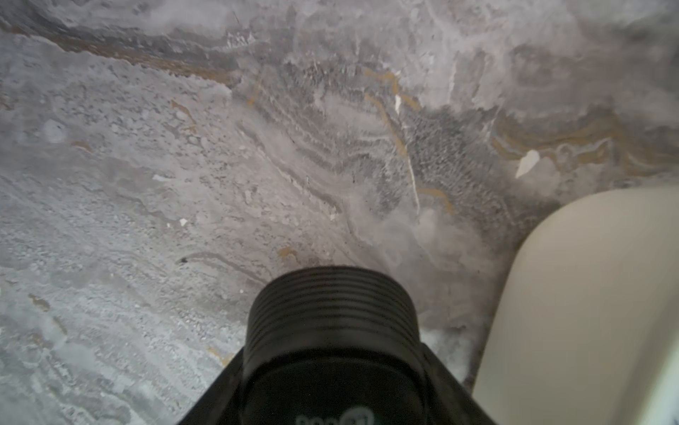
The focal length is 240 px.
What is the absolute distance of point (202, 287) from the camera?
11.7 cm

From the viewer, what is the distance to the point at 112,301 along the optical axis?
120 millimetres

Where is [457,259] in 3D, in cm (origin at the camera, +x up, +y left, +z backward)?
(-1.8, -5.8, -11.1)

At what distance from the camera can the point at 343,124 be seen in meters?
0.105

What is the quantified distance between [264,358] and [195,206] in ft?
0.261

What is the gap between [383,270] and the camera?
4.45 inches

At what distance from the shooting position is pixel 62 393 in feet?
0.419

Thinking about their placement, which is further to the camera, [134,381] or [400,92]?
[134,381]

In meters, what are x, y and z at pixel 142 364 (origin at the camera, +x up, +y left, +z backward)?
(-0.072, 0.100, -0.124)

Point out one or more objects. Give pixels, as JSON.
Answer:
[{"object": "black mouse", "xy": [330, 324]}]

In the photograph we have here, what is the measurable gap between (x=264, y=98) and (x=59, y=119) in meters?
0.096

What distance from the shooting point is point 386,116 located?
0.341 feet

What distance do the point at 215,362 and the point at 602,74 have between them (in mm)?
214

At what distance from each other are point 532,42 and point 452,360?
0.137 metres

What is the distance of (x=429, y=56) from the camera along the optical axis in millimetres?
100

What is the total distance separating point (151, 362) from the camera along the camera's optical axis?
0.405 feet
